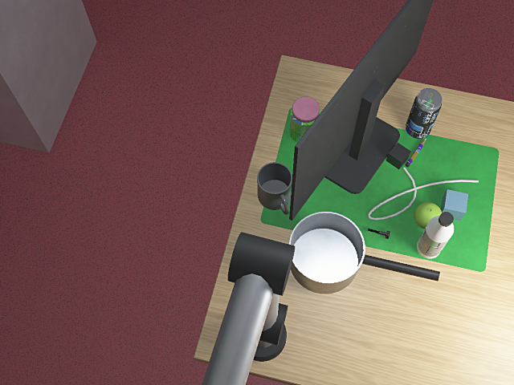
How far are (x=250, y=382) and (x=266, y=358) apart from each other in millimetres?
861

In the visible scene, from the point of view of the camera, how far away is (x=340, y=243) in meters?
1.651

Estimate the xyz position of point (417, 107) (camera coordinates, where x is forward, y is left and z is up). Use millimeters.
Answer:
(1662, -384, 205)

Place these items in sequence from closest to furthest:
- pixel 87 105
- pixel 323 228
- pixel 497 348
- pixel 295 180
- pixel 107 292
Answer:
pixel 295 180 → pixel 497 348 → pixel 323 228 → pixel 107 292 → pixel 87 105

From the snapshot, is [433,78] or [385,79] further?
[433,78]

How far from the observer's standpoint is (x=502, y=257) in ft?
5.366

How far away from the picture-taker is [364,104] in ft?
4.968

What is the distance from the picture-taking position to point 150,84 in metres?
2.828

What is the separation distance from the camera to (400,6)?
297.6 cm

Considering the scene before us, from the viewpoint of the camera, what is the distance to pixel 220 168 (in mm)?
2664

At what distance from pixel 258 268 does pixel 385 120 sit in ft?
2.749

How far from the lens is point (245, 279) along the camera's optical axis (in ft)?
3.590

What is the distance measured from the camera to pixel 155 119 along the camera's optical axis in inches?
108.60

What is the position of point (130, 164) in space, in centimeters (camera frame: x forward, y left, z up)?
(267.6, 48.9, 10.7)

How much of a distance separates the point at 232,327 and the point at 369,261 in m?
0.551

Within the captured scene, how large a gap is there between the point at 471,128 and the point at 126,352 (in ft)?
4.473
